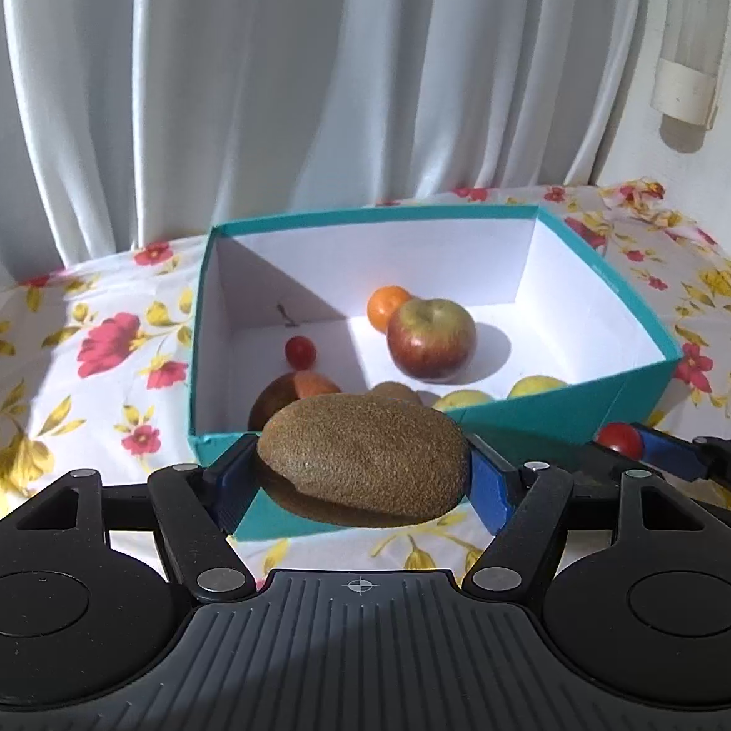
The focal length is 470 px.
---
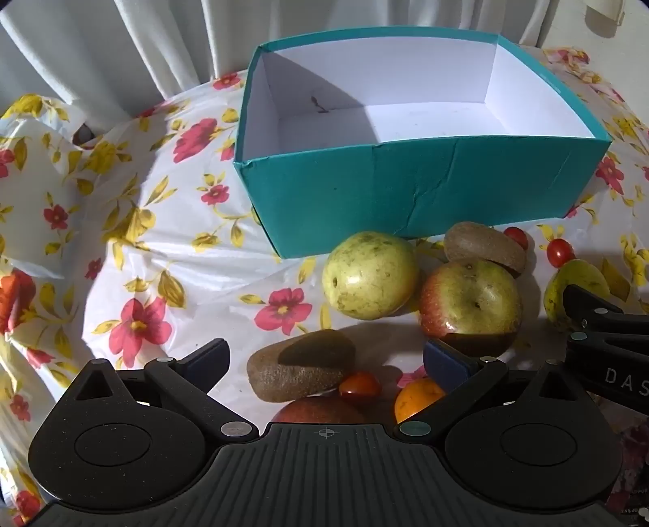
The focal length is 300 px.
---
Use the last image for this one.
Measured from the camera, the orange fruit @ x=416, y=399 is 16.1 cm away.
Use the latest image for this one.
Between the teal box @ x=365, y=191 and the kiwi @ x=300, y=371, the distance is 11.7 cm.
